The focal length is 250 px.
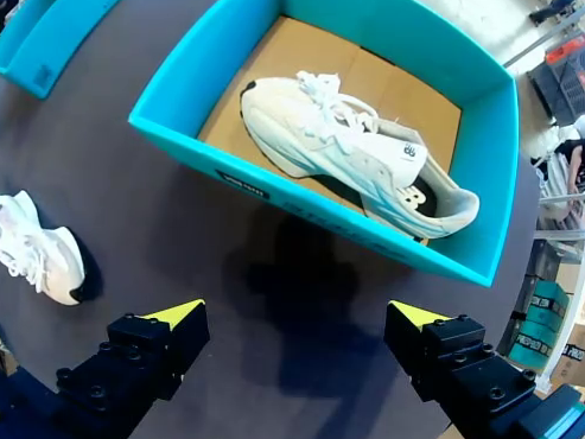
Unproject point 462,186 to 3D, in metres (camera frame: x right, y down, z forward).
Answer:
(0.239, -0.045, 0.292)

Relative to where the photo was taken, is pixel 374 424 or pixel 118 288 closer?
pixel 118 288

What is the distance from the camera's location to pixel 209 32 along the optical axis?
189 millimetres

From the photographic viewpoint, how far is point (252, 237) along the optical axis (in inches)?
12.10

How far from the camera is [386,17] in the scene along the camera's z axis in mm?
240

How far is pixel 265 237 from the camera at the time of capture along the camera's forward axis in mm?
309

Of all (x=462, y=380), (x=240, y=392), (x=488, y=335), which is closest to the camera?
(x=462, y=380)

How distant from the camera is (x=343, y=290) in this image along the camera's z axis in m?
0.32

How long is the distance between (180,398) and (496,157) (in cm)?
56.5

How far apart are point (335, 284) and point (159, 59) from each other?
43.5 cm

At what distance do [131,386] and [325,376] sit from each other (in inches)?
13.20

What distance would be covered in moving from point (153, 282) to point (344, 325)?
26.5 centimetres

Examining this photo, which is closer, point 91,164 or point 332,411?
point 91,164

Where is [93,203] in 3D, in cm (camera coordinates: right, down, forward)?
(-29.9, -2.2, 28.6)

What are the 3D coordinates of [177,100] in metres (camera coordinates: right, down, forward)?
(-0.115, -0.118, 0.210)

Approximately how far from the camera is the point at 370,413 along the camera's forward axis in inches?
12.40

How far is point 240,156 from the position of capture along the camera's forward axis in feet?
1.01

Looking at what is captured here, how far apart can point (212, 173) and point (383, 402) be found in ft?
1.43

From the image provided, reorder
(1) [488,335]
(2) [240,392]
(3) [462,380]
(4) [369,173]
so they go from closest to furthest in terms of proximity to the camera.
(3) [462,380]
(4) [369,173]
(2) [240,392]
(1) [488,335]

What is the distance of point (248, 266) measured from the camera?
0.31 meters

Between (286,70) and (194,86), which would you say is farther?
(286,70)

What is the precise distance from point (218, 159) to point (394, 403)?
454 millimetres

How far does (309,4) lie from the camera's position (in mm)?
269
